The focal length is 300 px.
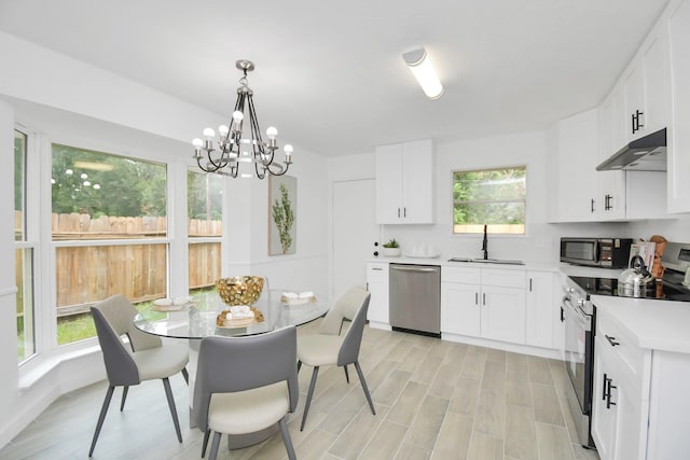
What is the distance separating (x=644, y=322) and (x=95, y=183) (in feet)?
12.7

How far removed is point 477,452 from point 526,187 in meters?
3.04

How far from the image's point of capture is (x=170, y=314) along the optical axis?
6.64 feet

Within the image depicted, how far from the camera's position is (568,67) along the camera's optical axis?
7.18 ft

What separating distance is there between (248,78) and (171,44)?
0.56m

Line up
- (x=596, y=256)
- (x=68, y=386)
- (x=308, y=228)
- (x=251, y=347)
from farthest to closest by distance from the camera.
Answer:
(x=308, y=228) → (x=596, y=256) → (x=68, y=386) → (x=251, y=347)

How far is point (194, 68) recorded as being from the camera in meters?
2.21

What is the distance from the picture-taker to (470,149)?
402 centimetres

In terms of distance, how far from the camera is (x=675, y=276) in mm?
2094

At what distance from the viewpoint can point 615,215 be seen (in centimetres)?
245

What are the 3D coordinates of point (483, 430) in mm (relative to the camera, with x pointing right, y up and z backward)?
(918, -1329, -2010)

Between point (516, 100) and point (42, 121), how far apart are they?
12.6 ft

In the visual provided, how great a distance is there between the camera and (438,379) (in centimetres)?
270

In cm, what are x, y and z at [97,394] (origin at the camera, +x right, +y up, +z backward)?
(-197, -131, -241)

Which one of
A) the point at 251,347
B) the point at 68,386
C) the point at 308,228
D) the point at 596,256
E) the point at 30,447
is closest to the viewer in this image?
the point at 251,347

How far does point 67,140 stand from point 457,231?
4.25m

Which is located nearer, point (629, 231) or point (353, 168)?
point (629, 231)

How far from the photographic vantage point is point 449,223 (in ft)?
13.6

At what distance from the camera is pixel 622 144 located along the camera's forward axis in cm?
226

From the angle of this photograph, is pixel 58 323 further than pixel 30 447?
Yes

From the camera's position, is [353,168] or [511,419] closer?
[511,419]

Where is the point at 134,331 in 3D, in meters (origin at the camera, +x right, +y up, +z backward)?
(-1.50, -0.72, -2.16)

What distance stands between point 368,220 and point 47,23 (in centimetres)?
380
